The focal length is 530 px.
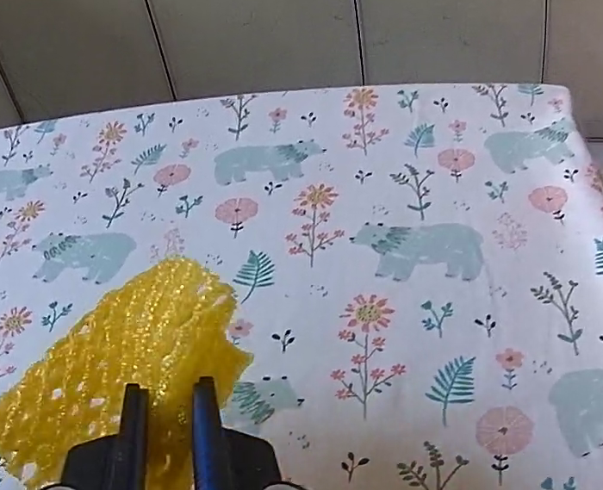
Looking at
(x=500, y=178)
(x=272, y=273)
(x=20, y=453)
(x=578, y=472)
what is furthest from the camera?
(x=500, y=178)

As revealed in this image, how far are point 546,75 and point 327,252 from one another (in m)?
0.971

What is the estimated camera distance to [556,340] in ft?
0.681

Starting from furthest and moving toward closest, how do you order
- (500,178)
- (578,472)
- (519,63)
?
(519,63) → (500,178) → (578,472)

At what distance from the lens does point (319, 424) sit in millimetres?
192

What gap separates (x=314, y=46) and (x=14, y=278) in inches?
33.55

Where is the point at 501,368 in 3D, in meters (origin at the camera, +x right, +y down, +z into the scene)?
(0.084, 0.048, 0.202)

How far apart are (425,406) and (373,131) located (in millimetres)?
184

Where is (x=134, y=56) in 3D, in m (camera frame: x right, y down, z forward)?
(-0.323, -0.389, 0.995)

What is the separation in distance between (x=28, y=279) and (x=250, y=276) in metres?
0.123

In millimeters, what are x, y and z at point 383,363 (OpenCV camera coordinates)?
(35, 47, 210)

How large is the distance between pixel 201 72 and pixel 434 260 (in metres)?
0.893

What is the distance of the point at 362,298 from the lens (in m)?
0.236

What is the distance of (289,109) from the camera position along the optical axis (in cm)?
34.1

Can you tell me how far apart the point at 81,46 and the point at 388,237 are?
0.949 metres

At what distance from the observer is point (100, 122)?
358mm

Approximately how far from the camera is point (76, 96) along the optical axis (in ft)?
3.448

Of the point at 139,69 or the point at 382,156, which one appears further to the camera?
the point at 139,69

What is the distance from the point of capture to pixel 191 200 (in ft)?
0.974

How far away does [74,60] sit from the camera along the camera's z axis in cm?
99.2

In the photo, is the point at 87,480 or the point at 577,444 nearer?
the point at 87,480

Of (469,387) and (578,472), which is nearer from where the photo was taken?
(578,472)

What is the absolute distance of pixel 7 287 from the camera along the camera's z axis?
0.845 ft
